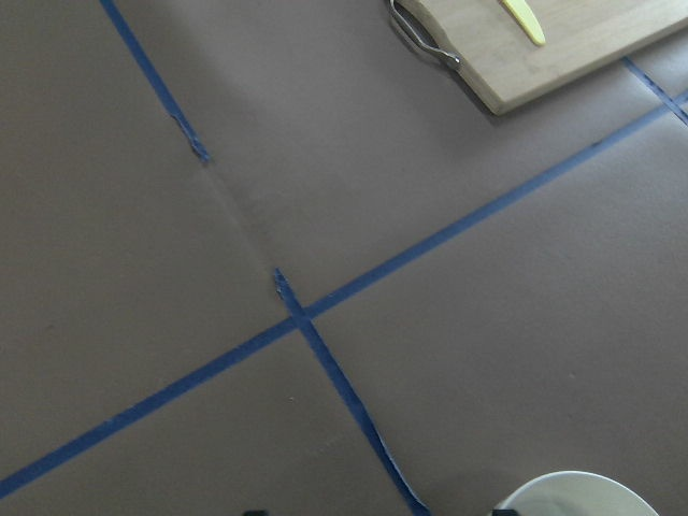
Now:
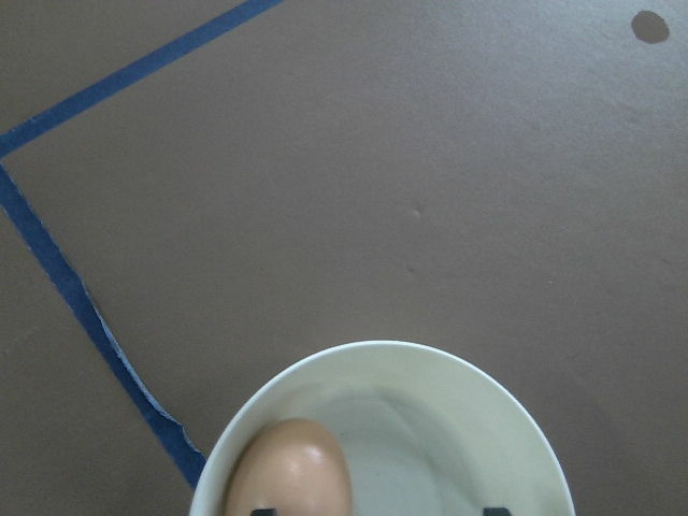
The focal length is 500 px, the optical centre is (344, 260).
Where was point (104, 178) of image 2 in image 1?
[374, 338]
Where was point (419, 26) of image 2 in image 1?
[567, 243]
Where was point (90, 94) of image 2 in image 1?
[362, 279]
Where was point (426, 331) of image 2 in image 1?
[580, 460]
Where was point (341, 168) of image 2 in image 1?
[521, 341]
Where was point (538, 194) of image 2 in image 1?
[650, 368]
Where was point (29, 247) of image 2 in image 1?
[332, 381]
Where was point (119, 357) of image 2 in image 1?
[390, 460]
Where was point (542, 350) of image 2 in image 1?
[656, 480]
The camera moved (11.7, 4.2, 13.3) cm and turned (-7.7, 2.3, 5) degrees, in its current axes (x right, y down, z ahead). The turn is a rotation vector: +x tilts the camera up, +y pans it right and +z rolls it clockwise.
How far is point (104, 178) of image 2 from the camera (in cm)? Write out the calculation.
Match in image 1: (374, 338)
Lens distortion: small
Corrected for the turn = (374, 338) rotated by (7.7, -2.3, -5) degrees = (357, 268)
Disparity in x = 357 - 104 = 253 px
Pixels from centre = 357 - 344 = 13 px
Depth = (focal length * move right - pixels from centre * move ahead) / disparity = (500 * 11.7 - 13 * 13.3) / 253 = (5850 - 172.9) / 253 = 5677.1 / 253 = 22.4 cm
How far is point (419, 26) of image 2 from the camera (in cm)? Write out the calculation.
Match in image 1: (567, 243)
Lens distortion: small
Corrected for the turn = (567, 243) rotated by (7.7, -2.3, -5) degrees = (541, 157)
Disparity in y = 157 - 26 = 131 px
Pixels from centre = 157 - 260 = -103 px
Depth = (focal length * move down - pixels from centre * move ahead) / disparity = (500 * 4.2 - (-103) * 13.3) / 131 = (2100 - (-1369.9)) / 131 = 3469.9 / 131 = 26.5 cm
